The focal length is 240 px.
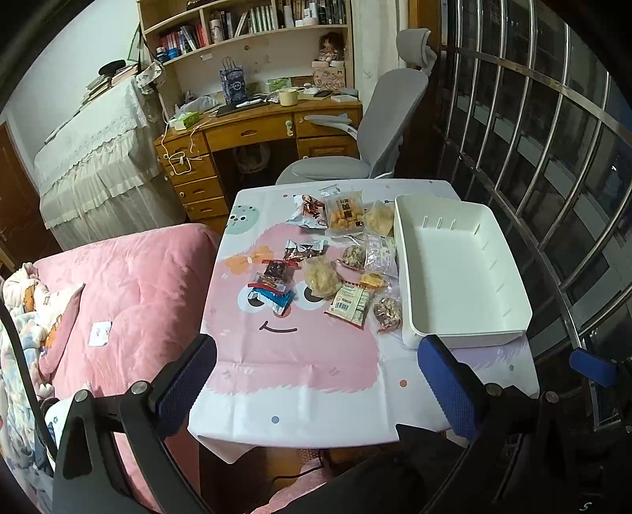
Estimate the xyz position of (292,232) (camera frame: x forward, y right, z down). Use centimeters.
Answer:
(57.4, -5.4, -8.4)

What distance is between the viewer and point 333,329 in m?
0.419

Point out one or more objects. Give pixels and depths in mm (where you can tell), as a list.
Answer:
- metal window grille (552, 166)
- wooden desk (256, 127): 1098 mm
- pink quilt (130, 293): 667 mm
- pink cartoon cloth (300, 368): 383 mm
- empty white bin (454, 269): 467 mm
- grey office chair (353, 163)

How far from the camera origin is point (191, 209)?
149.2cm

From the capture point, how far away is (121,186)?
1120 mm

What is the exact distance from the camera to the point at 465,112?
59.0 centimetres

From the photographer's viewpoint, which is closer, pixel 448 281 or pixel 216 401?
pixel 216 401

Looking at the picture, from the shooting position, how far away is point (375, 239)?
459mm

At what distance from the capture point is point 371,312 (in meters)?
0.433

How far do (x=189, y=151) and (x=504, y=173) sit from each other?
146.5cm

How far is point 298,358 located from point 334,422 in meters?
0.125

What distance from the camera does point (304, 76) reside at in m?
1.267

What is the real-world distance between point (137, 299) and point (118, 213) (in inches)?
43.55

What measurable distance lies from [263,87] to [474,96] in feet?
4.546

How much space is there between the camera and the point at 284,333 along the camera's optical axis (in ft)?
1.391

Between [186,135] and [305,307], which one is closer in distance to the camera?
[305,307]

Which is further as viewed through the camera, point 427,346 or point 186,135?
point 186,135

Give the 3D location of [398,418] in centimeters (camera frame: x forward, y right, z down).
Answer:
(31.5, 13.2, 23.7)
